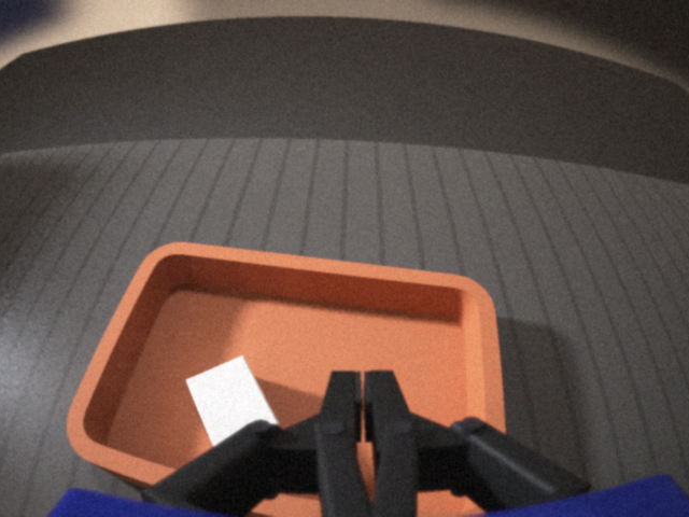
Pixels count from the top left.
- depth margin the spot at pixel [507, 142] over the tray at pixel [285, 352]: 195.3 centimeters
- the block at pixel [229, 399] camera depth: 14.0 centimeters
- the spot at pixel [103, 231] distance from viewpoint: 22.7 centimeters
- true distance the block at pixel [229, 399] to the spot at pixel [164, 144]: 23.4 centimeters
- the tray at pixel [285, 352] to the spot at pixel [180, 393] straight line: 5.0 centimeters
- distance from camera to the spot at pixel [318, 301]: 19.5 centimeters
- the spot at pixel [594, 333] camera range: 18.9 centimeters
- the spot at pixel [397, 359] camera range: 17.5 centimeters
